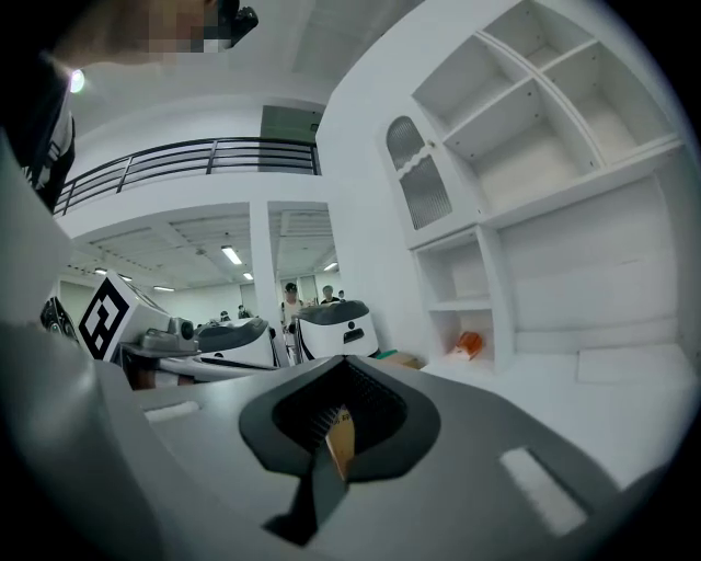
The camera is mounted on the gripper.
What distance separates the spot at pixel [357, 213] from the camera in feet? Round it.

5

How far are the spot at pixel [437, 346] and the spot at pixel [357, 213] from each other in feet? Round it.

4

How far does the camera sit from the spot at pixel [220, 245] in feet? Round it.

9

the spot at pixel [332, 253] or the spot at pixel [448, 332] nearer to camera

spot at pixel [448, 332]

